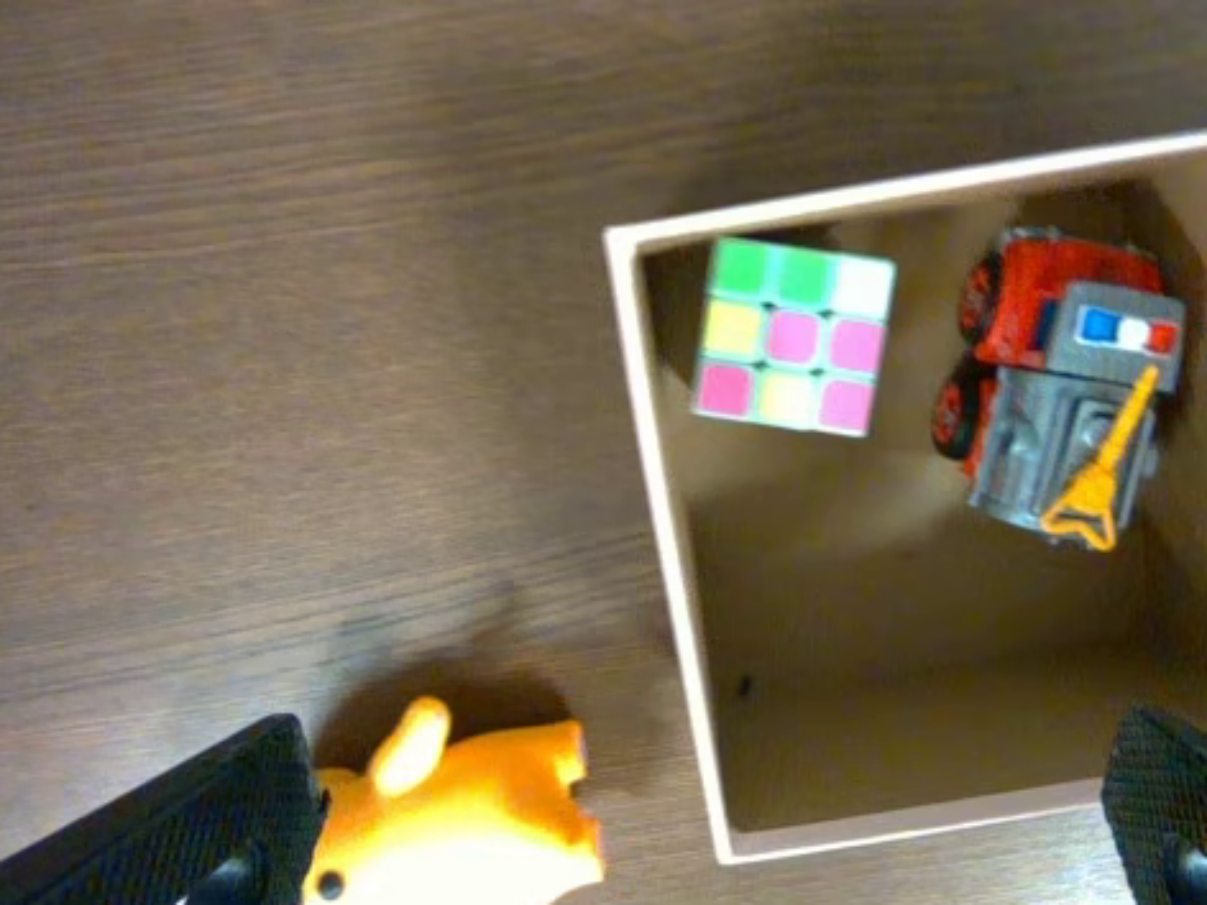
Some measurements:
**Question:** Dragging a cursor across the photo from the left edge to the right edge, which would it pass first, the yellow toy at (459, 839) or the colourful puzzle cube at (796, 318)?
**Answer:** The yellow toy

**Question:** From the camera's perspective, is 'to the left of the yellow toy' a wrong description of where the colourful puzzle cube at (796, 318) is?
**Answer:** Yes

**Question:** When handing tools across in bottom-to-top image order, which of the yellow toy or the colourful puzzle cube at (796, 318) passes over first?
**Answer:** The yellow toy

